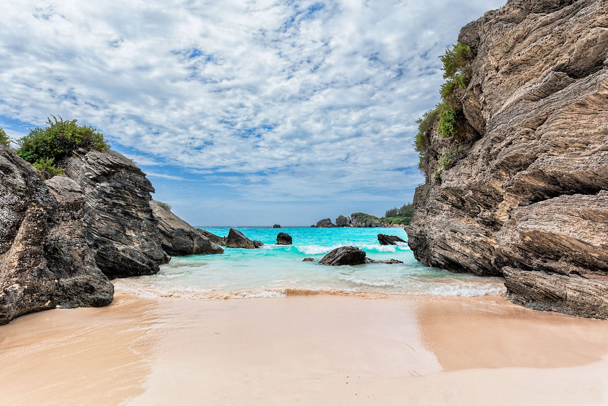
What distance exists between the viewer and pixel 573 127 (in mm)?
7254

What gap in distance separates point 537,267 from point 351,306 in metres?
5.49

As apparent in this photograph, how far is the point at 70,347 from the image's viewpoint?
15.5ft

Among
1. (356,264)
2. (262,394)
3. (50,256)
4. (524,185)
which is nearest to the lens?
(262,394)

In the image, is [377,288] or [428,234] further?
[428,234]

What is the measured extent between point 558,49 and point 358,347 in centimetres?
1094

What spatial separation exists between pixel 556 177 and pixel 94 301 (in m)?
13.2

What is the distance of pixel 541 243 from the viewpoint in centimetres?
740

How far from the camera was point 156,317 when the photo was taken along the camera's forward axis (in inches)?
256

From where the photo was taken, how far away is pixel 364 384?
3.38m

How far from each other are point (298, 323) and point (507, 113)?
1014 centimetres

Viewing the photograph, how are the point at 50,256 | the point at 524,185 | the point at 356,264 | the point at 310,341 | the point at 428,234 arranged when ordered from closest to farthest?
1. the point at 310,341
2. the point at 50,256
3. the point at 524,185
4. the point at 428,234
5. the point at 356,264

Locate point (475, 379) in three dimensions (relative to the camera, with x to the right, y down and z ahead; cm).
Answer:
(220, 227, 345)

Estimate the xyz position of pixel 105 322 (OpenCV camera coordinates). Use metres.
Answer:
(-4.50, 2.71, 6.08)

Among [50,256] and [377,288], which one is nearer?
[50,256]

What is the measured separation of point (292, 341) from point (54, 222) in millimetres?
7190

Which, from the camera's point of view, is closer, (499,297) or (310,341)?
(310,341)

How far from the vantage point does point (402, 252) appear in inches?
1114

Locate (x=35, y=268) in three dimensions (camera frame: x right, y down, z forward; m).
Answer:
(-6.35, 1.55, 6.34)

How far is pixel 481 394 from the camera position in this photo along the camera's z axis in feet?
10.2

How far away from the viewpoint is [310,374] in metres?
3.64

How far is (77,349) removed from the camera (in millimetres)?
4637

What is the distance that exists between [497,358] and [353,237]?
150 ft
